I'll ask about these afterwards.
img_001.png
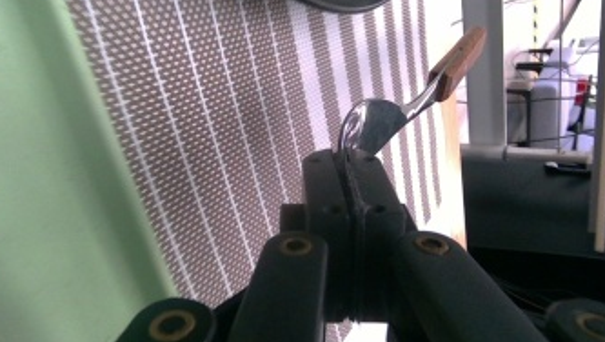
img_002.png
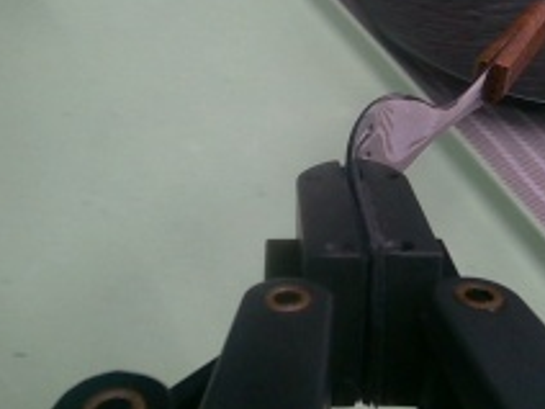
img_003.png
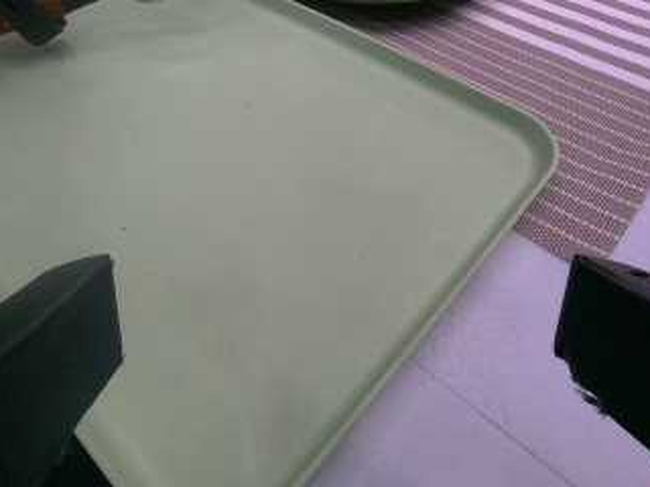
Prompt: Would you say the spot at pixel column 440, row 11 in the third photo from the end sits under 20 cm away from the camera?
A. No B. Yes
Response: A

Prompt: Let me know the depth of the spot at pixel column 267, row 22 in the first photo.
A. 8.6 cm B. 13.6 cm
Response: B

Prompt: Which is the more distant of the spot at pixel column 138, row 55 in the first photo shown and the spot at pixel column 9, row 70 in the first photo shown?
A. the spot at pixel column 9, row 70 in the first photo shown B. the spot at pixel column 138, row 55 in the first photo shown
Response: B

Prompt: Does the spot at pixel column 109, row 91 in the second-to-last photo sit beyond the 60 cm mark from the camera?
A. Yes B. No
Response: B

